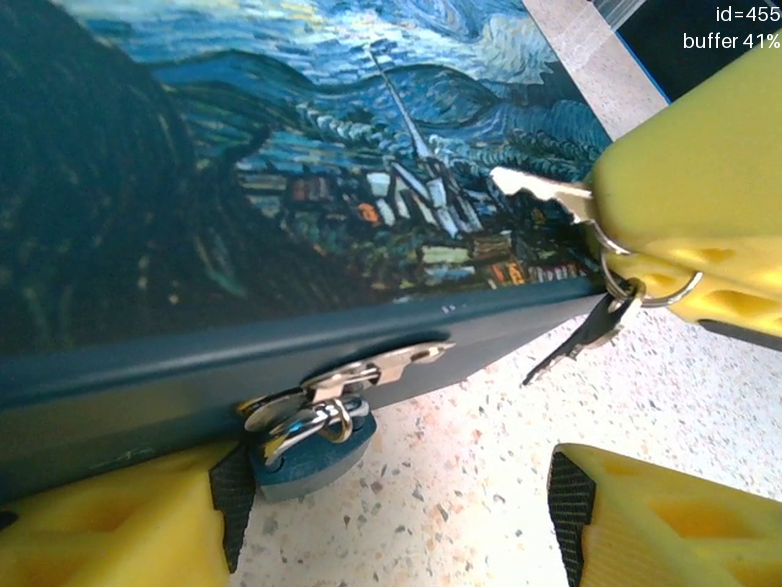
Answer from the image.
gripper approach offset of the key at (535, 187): 0.2 in
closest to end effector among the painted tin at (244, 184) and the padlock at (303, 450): The padlock
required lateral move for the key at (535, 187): Right
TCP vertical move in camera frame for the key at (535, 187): Up
